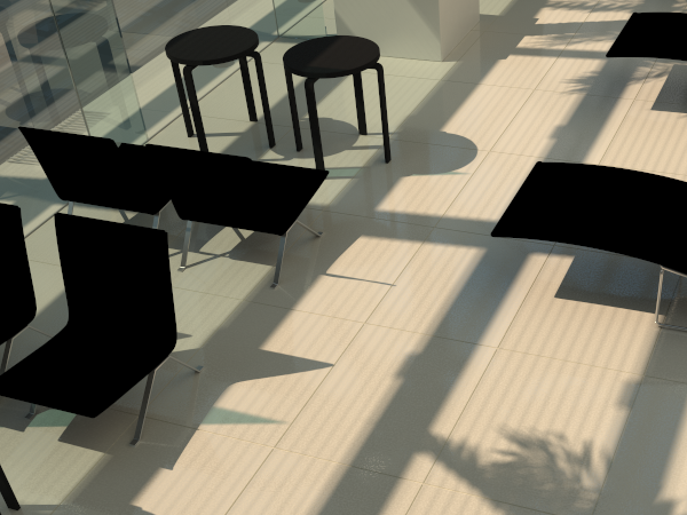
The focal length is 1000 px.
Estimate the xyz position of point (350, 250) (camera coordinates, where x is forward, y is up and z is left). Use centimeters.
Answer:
(660, 4, -5)

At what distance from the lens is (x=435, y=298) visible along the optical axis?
238 inches

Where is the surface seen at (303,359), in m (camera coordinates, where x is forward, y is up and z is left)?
(5.65, -0.58, 0.22)

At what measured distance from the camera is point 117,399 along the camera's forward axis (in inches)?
197

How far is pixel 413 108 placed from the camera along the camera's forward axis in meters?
8.35

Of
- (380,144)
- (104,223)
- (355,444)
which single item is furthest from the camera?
(380,144)

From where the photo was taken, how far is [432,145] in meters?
7.75

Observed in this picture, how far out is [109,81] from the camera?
732cm

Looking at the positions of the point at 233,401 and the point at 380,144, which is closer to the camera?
the point at 233,401

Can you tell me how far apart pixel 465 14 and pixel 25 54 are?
409 centimetres

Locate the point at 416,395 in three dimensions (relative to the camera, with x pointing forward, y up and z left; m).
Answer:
(5.28, -0.73, -0.39)

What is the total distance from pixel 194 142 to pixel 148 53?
0.73m

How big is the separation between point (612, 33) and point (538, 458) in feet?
18.4

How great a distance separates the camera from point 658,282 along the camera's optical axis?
5.93 m

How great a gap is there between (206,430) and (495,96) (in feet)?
14.2

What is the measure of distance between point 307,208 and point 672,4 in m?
4.73

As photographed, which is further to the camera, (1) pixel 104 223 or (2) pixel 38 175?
(2) pixel 38 175

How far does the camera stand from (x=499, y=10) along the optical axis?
10.0 meters

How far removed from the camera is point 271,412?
529 centimetres

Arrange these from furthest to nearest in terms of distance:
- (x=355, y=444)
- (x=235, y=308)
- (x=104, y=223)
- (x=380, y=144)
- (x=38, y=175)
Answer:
(x=380, y=144) → (x=38, y=175) → (x=235, y=308) → (x=104, y=223) → (x=355, y=444)

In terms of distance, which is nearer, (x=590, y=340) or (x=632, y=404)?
(x=632, y=404)

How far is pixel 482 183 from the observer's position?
23.6 ft

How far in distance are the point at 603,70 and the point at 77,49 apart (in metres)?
4.20
